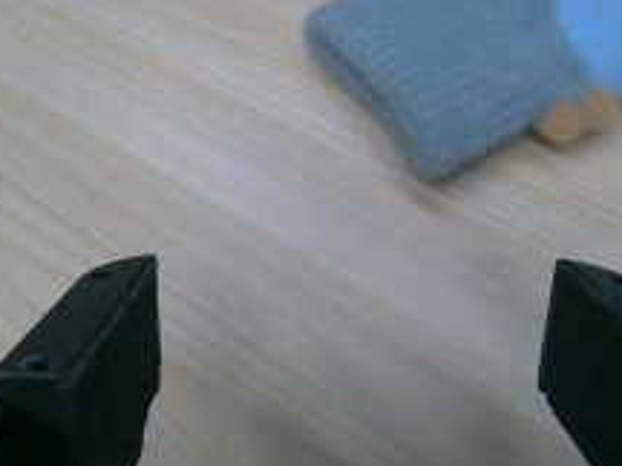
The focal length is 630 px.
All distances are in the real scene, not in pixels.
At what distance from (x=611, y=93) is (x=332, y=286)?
0.077 metres

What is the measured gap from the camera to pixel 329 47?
15.5 cm

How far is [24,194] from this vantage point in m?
0.152

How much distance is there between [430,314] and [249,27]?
3.75 inches

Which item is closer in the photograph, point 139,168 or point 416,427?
point 416,427

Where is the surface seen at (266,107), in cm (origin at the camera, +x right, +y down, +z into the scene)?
(-1.1, -3.2, 16.0)

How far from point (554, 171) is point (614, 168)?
13 mm

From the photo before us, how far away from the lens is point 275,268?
5.43 inches

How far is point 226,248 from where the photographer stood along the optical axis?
0.463ft

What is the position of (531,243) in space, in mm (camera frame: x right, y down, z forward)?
(47, 2, 137)

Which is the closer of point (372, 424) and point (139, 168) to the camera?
point (372, 424)

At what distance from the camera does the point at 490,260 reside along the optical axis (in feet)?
0.445

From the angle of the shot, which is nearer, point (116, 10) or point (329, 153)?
point (329, 153)

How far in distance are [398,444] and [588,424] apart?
0.141 ft

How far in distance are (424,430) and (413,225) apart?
45mm

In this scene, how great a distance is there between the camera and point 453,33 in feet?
0.488

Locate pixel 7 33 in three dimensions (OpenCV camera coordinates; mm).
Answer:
(-88, -58, 180)

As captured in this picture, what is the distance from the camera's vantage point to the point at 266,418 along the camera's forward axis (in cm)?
12.2

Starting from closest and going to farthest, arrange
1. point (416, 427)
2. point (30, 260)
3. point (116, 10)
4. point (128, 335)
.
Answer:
1. point (128, 335)
2. point (416, 427)
3. point (30, 260)
4. point (116, 10)

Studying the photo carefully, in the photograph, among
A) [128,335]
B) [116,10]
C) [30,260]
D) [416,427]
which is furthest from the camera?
[116,10]

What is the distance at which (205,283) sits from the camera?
5.40 inches

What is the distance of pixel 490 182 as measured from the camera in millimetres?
145

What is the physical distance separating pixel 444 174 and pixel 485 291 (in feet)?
0.090
